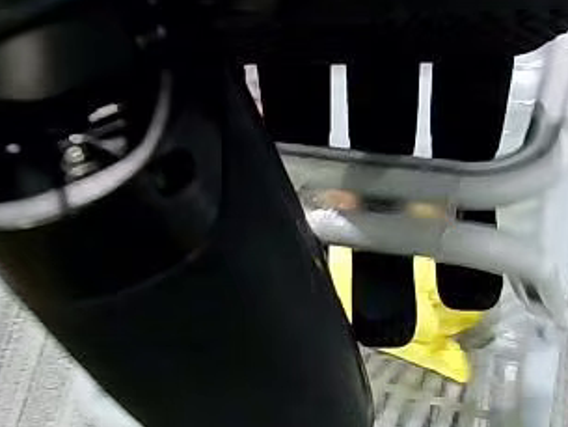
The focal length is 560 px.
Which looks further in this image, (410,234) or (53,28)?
(410,234)

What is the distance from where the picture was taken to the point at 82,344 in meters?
0.07

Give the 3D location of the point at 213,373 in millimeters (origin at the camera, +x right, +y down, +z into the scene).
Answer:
(-8, 19, 68)

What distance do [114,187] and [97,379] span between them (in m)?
0.03

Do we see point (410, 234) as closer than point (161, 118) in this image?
No

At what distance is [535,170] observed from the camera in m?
0.10

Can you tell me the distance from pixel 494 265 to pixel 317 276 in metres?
0.05

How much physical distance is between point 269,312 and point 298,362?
0.01m

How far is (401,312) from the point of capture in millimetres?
129

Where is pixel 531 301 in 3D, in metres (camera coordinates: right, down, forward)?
(0.053, 0.018, 0.114)

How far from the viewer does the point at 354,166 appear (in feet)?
0.33

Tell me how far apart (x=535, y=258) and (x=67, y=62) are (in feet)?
0.26

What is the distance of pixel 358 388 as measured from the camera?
85mm

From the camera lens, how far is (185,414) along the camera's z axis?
0.07m

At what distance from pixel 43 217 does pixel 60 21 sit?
0.061ft

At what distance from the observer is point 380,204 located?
10.2 centimetres

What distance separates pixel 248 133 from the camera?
0.208 feet

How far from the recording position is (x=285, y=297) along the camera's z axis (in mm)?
68

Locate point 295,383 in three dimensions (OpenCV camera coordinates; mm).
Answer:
(2, 22, 73)
